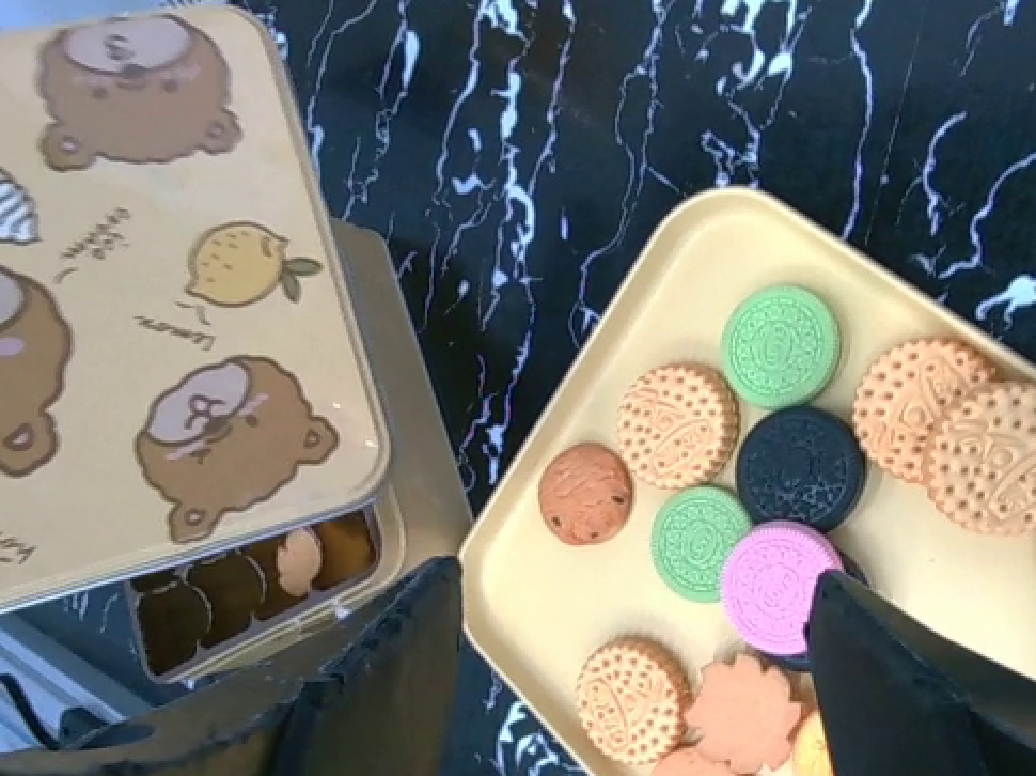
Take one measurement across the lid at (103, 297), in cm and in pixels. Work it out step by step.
Real size ~ 18.0 cm
Edges: (32, 32), (174, 560)
Size in pixels = sqrt((174 - 32)**2 + (560 - 32)**2) = 547 px
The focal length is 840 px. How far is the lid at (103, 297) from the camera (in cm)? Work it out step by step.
Depth = focal length * real size / size in pixels = 840 * 18.0 / 547 = 27.6 cm
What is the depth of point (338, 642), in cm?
10.6
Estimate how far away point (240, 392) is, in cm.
27.3
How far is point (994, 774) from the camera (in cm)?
7.0
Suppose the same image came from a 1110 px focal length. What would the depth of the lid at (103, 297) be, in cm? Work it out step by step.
Depth = focal length * real size / size in pixels = 1110 * 18.0 / 547 = 36.5 cm
